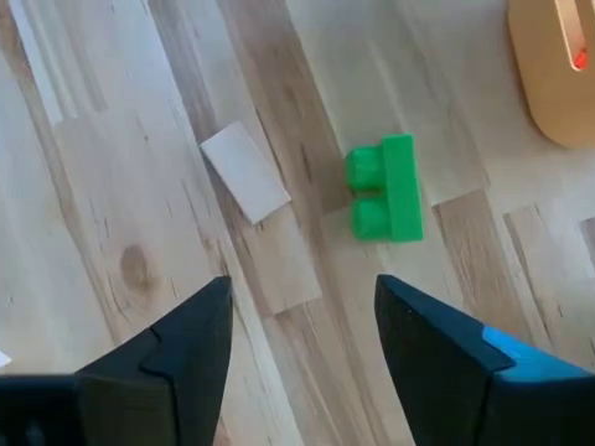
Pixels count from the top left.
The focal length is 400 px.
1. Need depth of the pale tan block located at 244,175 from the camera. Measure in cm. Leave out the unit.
25.2
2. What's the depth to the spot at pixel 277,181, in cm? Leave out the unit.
25.4
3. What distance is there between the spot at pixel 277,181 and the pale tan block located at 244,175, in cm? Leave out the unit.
2.1
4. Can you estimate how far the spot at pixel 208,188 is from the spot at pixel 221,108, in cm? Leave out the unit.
5.5
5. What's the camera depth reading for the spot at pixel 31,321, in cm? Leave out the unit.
24.6
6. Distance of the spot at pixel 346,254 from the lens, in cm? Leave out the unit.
26.9
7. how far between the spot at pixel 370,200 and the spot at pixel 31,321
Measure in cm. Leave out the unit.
23.0
